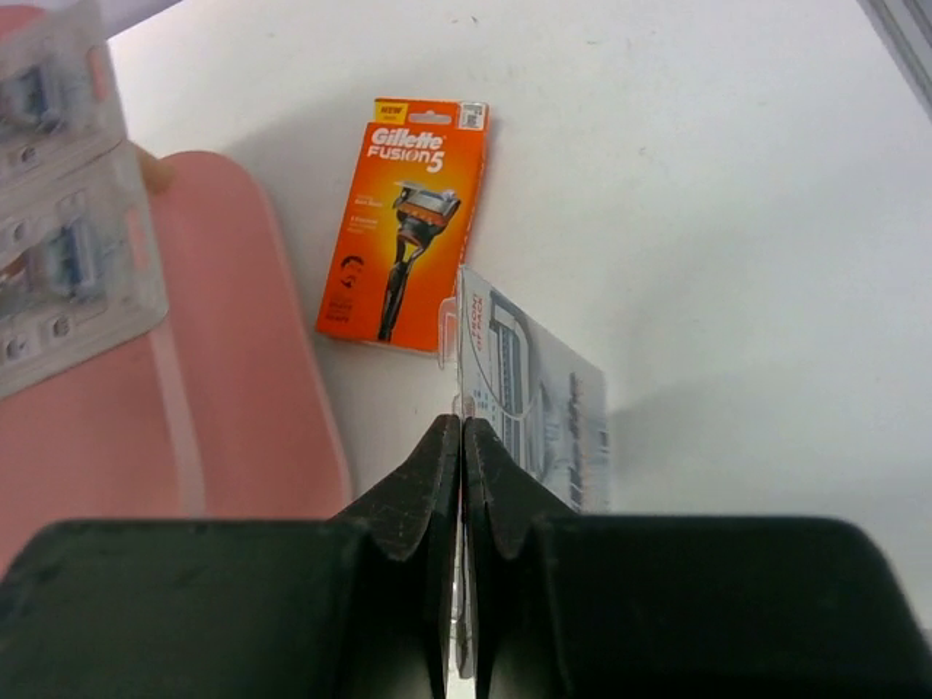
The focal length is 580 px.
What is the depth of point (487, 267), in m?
0.43
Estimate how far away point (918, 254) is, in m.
0.36
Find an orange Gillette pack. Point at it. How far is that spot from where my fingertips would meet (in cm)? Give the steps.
Where the fingertips would meet: at (451, 420), depth: about 14.9 cm
Orange Gillette pack: at (402, 236), depth: about 43.1 cm
Ahead = object depth - fingertip depth = 43.1 - 14.9 = 28.2 cm
Right of the fingertips: about -4.2 cm
Down from the fingertips: about -10.2 cm
Distance = sqrt(ahead^2 + right^2 + down^2) = sqrt(28.2^2 + (-4.2)^2 + (-10.2)^2) = 30.3 cm
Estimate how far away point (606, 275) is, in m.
0.41
